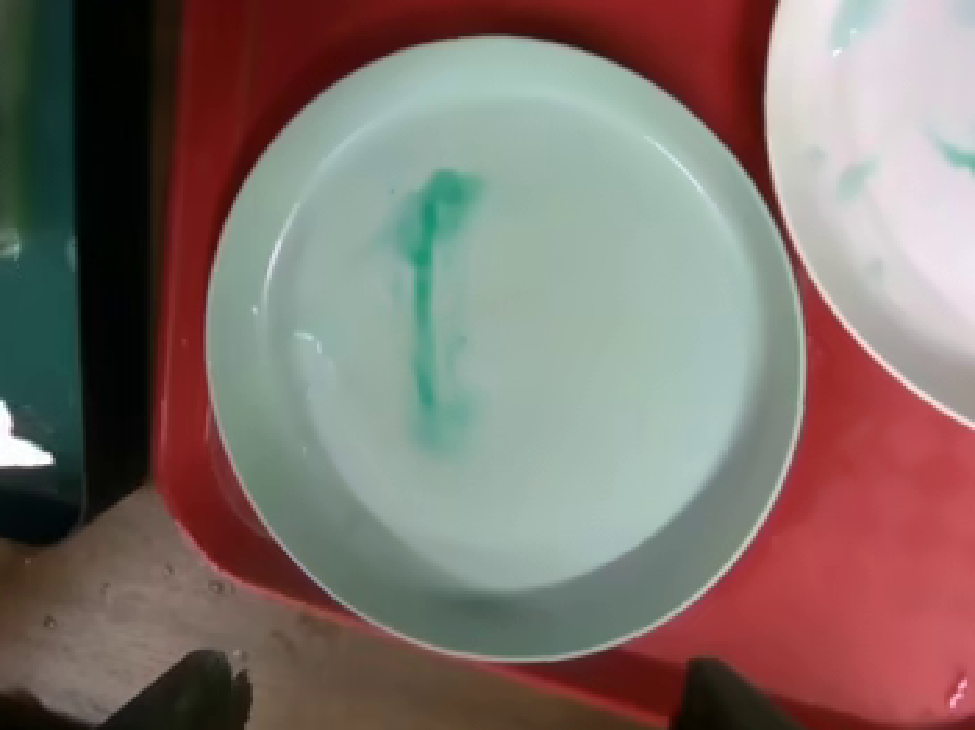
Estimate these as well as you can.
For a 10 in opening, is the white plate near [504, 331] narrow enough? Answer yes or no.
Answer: Yes.
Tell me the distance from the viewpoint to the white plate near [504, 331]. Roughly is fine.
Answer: Approximately 29 cm.
